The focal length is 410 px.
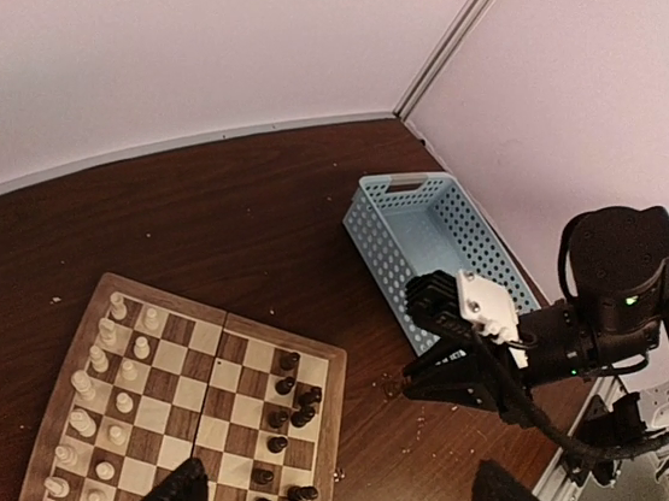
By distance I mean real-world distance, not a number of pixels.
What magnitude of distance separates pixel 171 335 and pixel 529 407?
330 mm

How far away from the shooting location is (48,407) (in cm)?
28.8

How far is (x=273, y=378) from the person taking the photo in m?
0.401

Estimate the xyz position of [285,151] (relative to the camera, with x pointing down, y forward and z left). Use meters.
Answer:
(-0.164, 0.652, 0.081)

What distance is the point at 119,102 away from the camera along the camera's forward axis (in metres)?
0.466

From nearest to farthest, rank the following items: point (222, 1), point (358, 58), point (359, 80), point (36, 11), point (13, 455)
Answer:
point (13, 455) < point (36, 11) < point (222, 1) < point (358, 58) < point (359, 80)

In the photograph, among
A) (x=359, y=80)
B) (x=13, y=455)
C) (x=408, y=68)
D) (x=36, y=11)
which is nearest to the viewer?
(x=13, y=455)

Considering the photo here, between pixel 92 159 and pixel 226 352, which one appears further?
pixel 92 159

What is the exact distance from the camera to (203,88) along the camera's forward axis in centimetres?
54.3

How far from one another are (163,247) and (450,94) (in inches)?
26.97

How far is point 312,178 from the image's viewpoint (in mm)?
639

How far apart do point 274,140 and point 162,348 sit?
1.336ft

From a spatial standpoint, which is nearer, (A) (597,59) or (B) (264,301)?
(B) (264,301)

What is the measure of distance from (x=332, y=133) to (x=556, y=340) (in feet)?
1.917

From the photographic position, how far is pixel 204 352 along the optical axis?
38.6cm

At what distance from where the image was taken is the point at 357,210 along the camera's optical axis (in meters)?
0.565

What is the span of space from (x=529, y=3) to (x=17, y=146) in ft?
2.899

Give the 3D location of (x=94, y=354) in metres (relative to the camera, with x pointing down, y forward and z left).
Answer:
(0.088, 0.304, 0.210)

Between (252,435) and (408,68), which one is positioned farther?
(408,68)

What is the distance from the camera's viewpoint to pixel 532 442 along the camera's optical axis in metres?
0.515

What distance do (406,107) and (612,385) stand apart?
2.528 ft

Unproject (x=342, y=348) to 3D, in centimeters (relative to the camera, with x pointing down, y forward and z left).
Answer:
(12.0, 48.6, -1.0)

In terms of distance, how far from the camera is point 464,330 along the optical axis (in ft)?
0.763
